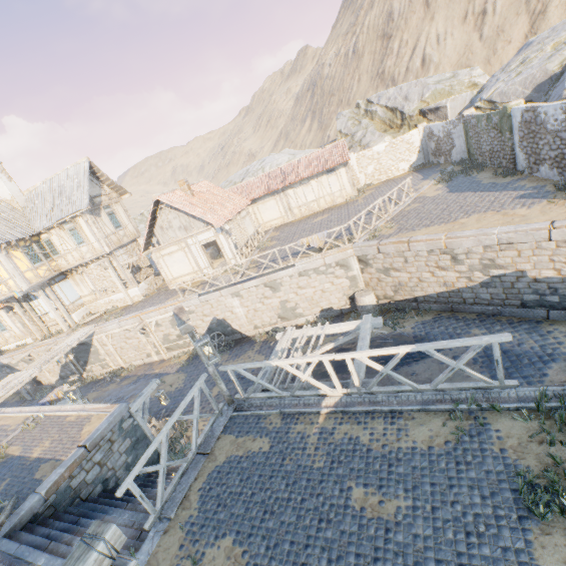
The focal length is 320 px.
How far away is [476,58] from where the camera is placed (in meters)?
41.1

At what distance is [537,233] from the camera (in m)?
10.5

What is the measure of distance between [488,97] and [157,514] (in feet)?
89.5

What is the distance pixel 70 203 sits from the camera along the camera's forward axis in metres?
20.8

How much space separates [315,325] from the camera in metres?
16.9

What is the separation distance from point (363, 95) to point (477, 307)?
178 ft

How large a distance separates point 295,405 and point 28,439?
10.1 metres

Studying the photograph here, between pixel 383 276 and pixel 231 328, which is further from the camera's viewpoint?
pixel 231 328

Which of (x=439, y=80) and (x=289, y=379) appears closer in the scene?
(x=289, y=379)

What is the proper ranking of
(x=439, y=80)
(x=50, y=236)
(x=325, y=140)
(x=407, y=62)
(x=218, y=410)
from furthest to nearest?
1. (x=325, y=140)
2. (x=407, y=62)
3. (x=439, y=80)
4. (x=50, y=236)
5. (x=218, y=410)

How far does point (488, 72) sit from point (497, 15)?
29.6 ft

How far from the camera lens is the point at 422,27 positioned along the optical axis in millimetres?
49905

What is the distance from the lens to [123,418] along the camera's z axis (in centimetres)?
1026

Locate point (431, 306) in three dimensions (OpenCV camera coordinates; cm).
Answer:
(655, 106, 1441)

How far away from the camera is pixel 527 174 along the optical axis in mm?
15837

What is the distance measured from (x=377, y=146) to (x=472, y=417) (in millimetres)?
27089

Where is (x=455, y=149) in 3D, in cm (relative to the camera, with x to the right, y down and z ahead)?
(1250, -964, 2415)

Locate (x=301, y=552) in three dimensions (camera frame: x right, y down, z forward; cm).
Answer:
(26, 393, 453)

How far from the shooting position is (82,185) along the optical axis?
20.8 meters

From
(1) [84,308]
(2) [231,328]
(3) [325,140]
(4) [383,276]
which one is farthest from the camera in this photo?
(3) [325,140]

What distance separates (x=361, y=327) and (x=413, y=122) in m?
26.3

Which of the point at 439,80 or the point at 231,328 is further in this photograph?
the point at 439,80

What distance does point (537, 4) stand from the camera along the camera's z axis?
123 feet
